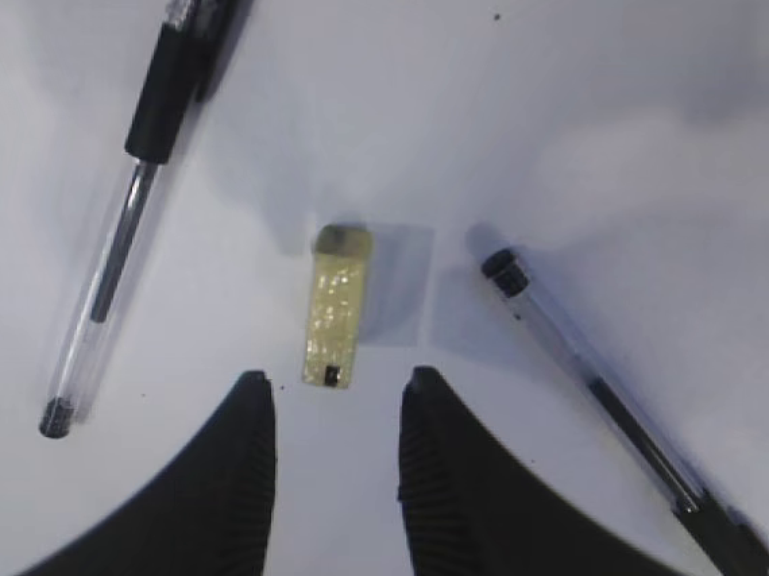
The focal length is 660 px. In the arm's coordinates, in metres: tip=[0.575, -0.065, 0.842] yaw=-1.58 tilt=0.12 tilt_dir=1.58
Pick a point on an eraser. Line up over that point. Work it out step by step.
Eraser: at (339, 306)
Spot straight below the gripper: (345, 318)
Error right in the image ≈ -0.001 m
Error up in the image ≈ 0.003 m
Image right, in the arm's axes = (cos(yaw), sin(yaw)) = (cos(-1.58), sin(-1.58)) = (-0.009, -1.000)
Image up, in the arm's axes = (-sin(yaw), cos(yaw)) = (1.000, -0.009)
Move = error right × image right + error up × image up = -0.001 × (-0.009, -1.000) + 0.003 × (1.000, -0.009) = (0.003, 0.001) m
Goal = tip + move = (0.575, -0.065) + (0.003, 0.001) = (0.578, -0.064) m
Distance to move = √(0.003² + 0.001²) = 0.003 m
Already lined up (within 0.02 m)? 0.003 < 0.02, so yes
